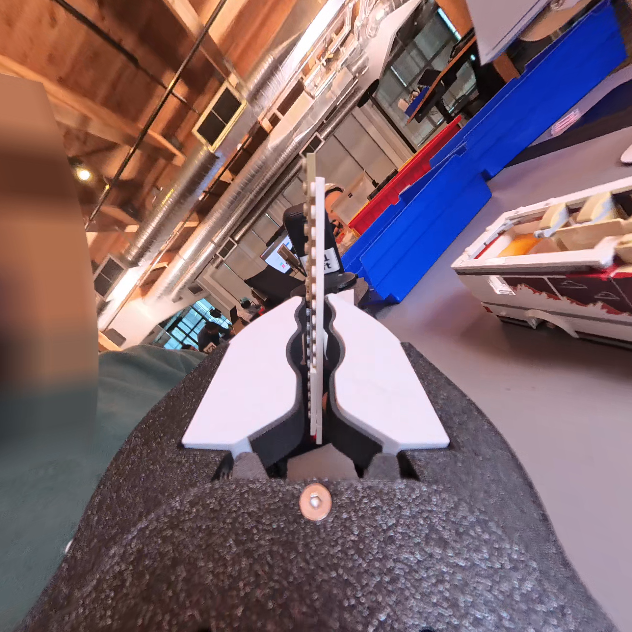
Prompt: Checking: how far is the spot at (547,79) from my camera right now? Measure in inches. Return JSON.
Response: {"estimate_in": 18.6}

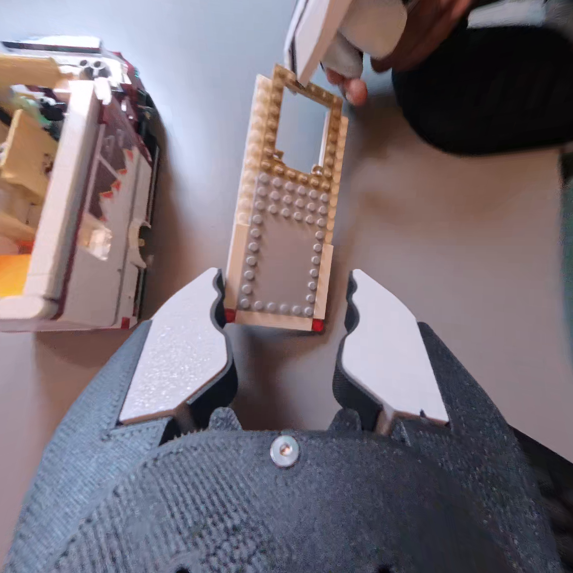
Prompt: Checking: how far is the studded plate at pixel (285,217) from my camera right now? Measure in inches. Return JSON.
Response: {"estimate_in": 5.6}

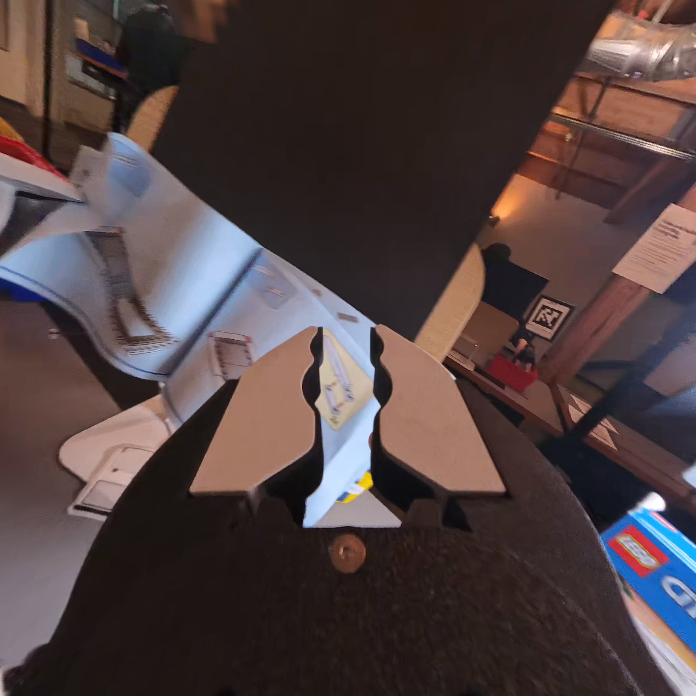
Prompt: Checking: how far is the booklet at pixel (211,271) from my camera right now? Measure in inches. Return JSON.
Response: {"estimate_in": 8.7}

